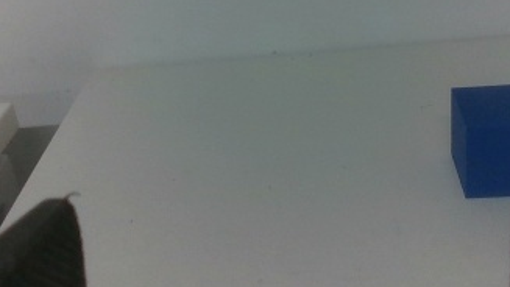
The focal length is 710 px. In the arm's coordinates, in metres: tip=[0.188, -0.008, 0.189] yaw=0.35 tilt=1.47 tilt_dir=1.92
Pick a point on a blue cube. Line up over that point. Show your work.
Blue cube: pixel (501, 139)
Where the gripper would land: below the picture
Error right in the picture ≈ 0.117 m
Error up in the picture ≈ 0.245 m
Picture right, in the arm's axes = (cos(yaw), sin(yaw)) = (cos(0.35), sin(0.35)) = (0.939, 0.343)
Picture up, in the arm's axes = (-sin(yaw), cos(yaw)) = (-0.343, 0.939)
Move = error right * picture right + error up * picture up = 0.117 * (0.939, 0.343) + 0.245 * (-0.343, 0.939) = (0.026, 0.270) m
Target = tip + move = (0.188, -0.008) + (0.026, 0.270) = (0.214, 0.262) m
Length of the move = sqrt(0.026^2 + 0.270^2) = 0.271 m
Lined up before moving (within 0.02 m)? 0.271 >= 0.02, so no
